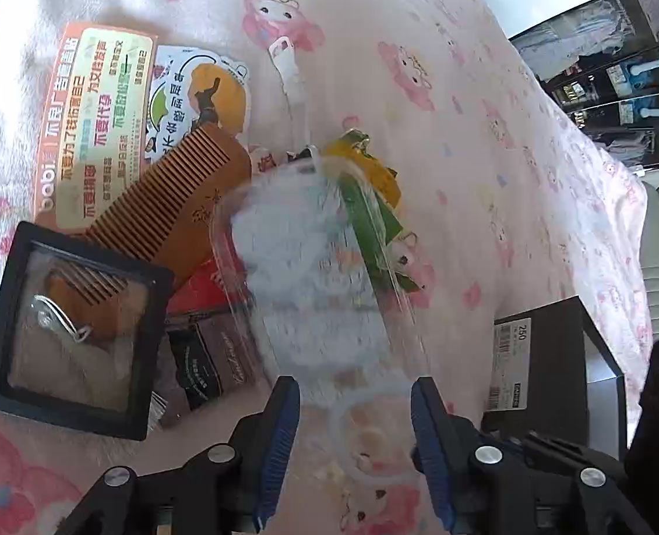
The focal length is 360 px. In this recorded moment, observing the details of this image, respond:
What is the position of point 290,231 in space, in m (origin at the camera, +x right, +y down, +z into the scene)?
(-0.017, -0.016, 0.155)

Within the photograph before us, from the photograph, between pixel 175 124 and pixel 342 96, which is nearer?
pixel 175 124

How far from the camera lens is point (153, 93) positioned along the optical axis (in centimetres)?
15.0

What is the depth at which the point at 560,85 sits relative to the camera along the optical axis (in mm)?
1529

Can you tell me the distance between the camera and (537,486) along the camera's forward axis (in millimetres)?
61

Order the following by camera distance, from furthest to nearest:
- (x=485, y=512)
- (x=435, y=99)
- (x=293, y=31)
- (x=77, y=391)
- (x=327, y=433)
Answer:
(x=435, y=99)
(x=293, y=31)
(x=327, y=433)
(x=77, y=391)
(x=485, y=512)

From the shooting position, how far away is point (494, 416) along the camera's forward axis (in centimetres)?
29.9

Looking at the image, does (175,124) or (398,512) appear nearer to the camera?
(175,124)

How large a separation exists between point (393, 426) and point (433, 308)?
100 mm

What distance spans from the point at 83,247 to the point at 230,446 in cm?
8.8

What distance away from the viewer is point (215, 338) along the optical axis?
0.16 metres

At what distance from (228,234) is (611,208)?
1.36 meters

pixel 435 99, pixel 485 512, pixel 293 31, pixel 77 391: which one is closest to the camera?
pixel 485 512

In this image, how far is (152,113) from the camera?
0.15 metres

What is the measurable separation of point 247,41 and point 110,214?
15.1 cm

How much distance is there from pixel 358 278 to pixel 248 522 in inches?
4.49

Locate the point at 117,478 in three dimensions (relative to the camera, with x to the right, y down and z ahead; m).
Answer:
(-0.050, 0.047, 0.062)

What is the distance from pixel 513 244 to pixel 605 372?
0.26 m

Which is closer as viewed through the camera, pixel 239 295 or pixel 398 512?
pixel 239 295

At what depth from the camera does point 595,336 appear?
0.33 m

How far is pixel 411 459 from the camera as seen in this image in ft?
0.69

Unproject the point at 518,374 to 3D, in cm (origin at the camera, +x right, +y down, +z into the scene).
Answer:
(18.4, 10.2, 30.2)

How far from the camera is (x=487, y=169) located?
15.95 inches
